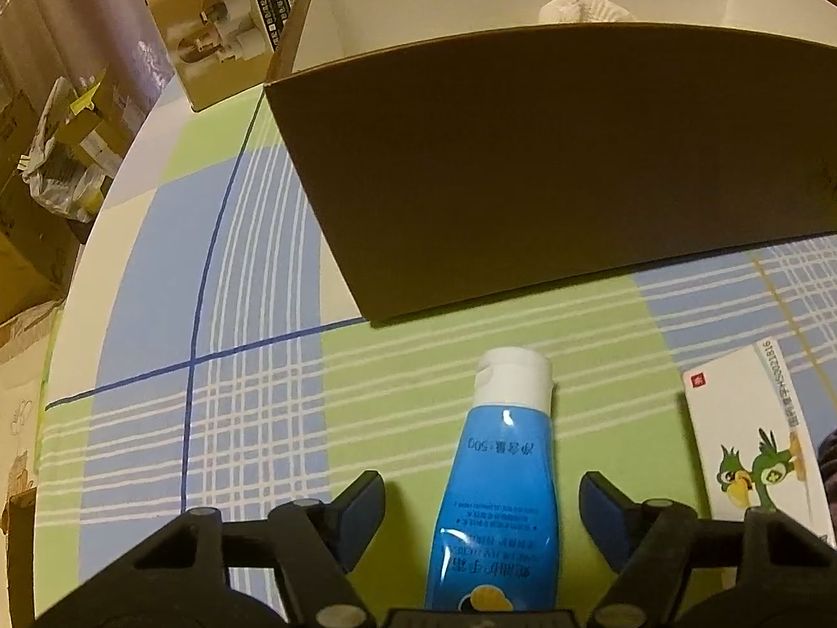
How about the white cap at (510,376), does it exceed 1 cm across? Write 1 for yes and 0 for no.
1

For my depth test, please say which of the box at (471,150) and the white cap at (510,376) is the farther object.
The white cap

